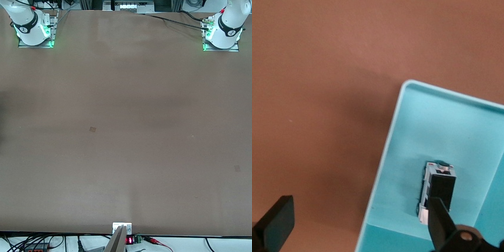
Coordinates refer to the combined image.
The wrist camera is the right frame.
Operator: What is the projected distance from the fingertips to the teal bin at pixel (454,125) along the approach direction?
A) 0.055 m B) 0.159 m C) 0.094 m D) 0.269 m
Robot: D) 0.269 m
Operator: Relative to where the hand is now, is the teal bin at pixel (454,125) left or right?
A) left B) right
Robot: B) right
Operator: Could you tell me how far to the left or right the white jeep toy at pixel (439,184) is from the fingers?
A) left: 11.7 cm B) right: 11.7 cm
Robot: B) right: 11.7 cm
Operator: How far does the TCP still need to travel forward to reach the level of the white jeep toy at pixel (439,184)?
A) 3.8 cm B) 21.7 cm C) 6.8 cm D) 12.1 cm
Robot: B) 21.7 cm
